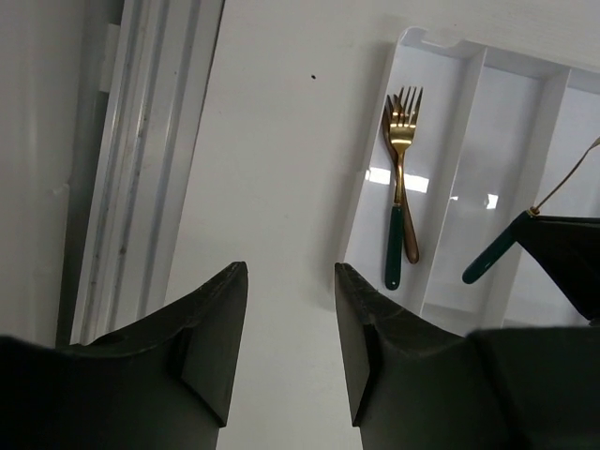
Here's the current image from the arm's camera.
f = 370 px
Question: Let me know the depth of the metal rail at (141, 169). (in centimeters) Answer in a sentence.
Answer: The metal rail at (141, 169) is at a depth of 37.1 centimeters.

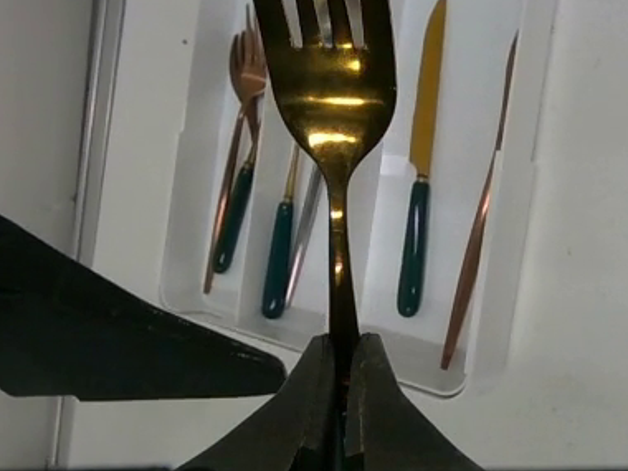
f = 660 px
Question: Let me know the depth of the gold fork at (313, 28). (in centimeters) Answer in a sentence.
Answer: The gold fork at (313, 28) is at a depth of 12.5 centimeters.

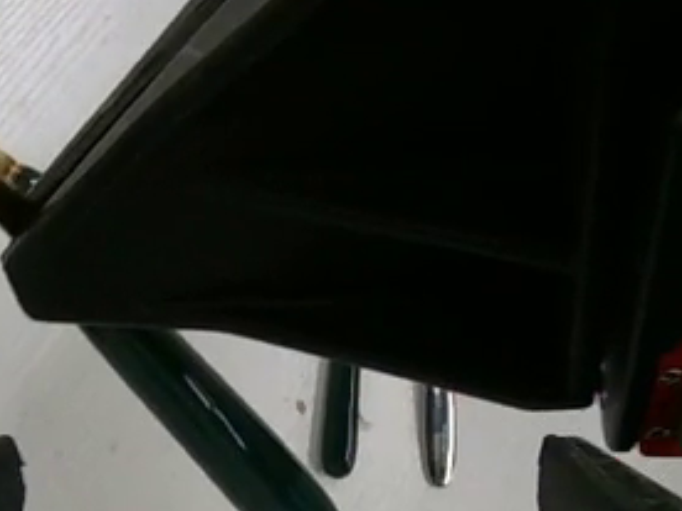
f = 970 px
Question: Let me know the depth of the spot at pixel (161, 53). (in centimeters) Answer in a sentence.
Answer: The spot at pixel (161, 53) is at a depth of 12.2 centimeters.

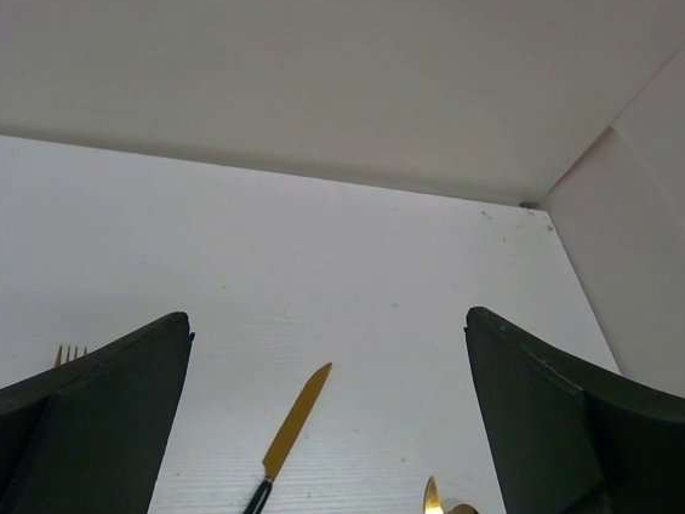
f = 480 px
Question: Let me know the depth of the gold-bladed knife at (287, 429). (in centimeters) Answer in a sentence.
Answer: The gold-bladed knife at (287, 429) is at a depth of 38.8 centimeters.

